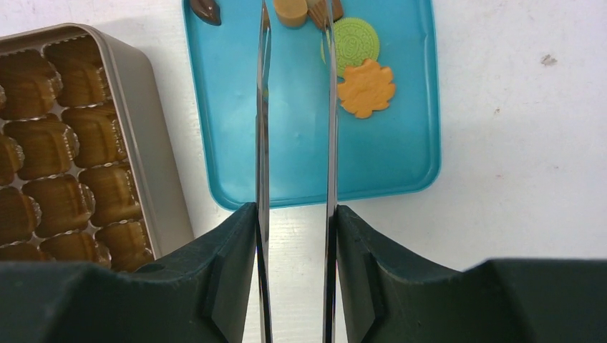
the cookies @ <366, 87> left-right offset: 0.051 m to the right
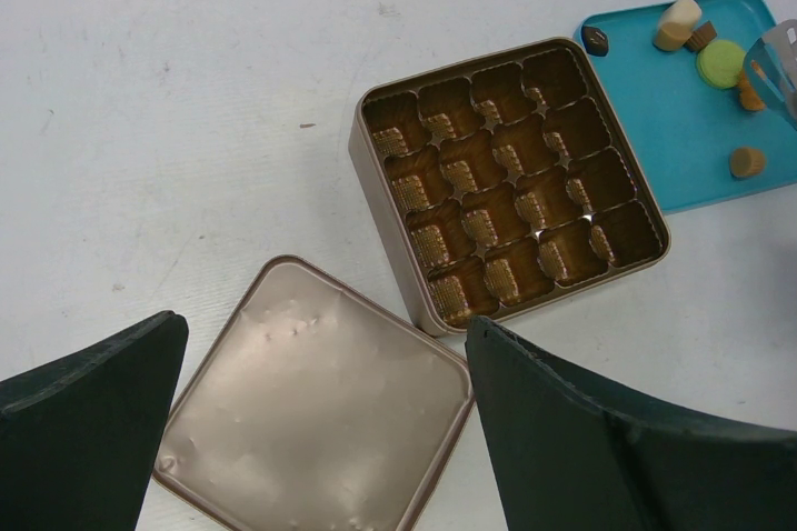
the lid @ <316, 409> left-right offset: 0.013 m to the left
